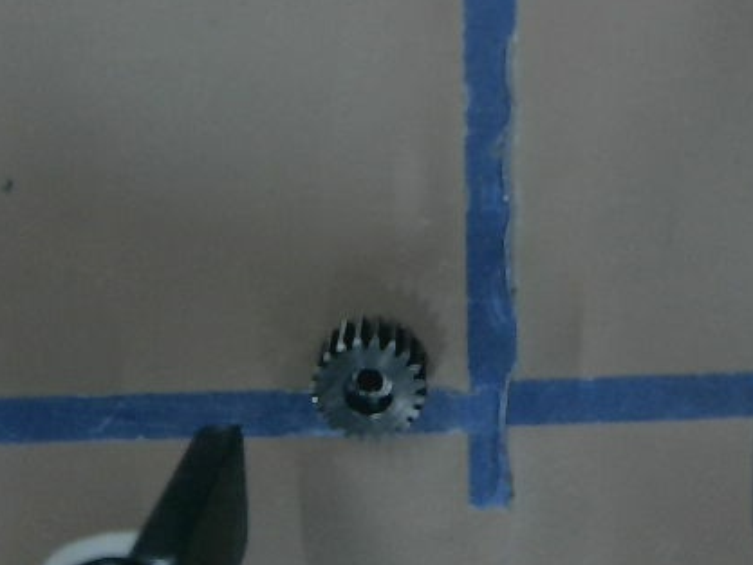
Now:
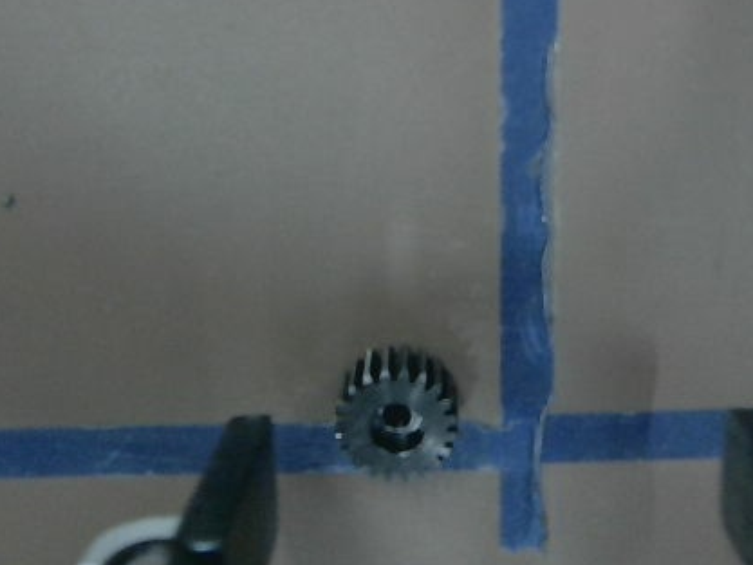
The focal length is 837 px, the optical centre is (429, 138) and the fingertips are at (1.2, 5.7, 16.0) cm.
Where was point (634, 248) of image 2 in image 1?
[591, 224]
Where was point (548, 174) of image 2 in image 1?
[509, 156]
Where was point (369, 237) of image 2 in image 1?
[343, 216]
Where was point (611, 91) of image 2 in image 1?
[567, 79]
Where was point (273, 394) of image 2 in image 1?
[255, 363]
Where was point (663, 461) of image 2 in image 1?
[621, 423]
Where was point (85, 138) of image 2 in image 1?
[78, 125]
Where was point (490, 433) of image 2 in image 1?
[458, 398]
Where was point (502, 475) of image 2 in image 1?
[470, 437]
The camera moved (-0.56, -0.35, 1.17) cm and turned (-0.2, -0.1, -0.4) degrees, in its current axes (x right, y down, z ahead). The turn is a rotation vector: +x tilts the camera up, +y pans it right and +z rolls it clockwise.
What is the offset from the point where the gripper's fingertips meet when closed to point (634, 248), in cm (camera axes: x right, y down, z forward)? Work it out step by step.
Match in image 1: (591, 224)
Lens distortion: small
Without the rotation = (591, 224) rotated by (0.2, 0.1, 0.4) degrees = (592, 222)
Shift in x = 592 - 634 = -42 px
Pixels from centre = 592 - 429 = 163 px
Depth = (focal length * move right - pixels from centre * move ahead) / shift = (837 * (-0.56) - 163 * 1.17) / (-42) = (-468.72 - 190.71) / (-42) = -659.43 / (-42) = 15.7 cm
Right of the camera = (x - centre x) * depth / focal length = (634 - 429) * 15.7 / 837 = 3.8 cm
Down from the camera = (y - centre y) * depth / focal length = (248 - 138) * 15.7 / 837 = 2.1 cm
From the fingertips = (right, down, depth) - fingertips = (3.8, 2.1, 15.7) - (1.2, 5.7, 16.0) = (2.6, -3.6, -0.3) cm
Would the fingertips close on that exact spot? no
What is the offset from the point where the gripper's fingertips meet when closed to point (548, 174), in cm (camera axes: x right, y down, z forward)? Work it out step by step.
Match in image 1: (509, 156)
Lens distortion: small
Without the rotation = (509, 156) rotated by (0.2, 0.1, 0.4) degrees = (510, 154)
Shift in x = 510 - 548 = -38 px
Pixels from centre = 510 - 429 = 81 px
Depth = (focal length * move right - pixels from centre * move ahead) / shift = (837 * (-0.56) - 81 * 1.17) / (-38) = (-468.72 - 94.77) / (-38) = -563.49 / (-38) = 14.8 cm
Right of the camera = (x - centre x) * depth / focal length = (548 - 429) * 14.8 / 837 = 2.1 cm
Down from the camera = (y - centre y) * depth / focal length = (174 - 138) * 14.8 / 837 = 0.6 cm
From the fingertips = (right, down, depth) - fingertips = (2.1, 0.6, 14.8) - (1.2, 5.7, 16.0) = (0.9, -5.1, -1.2) cm
Would the fingertips close on that exact spot? no
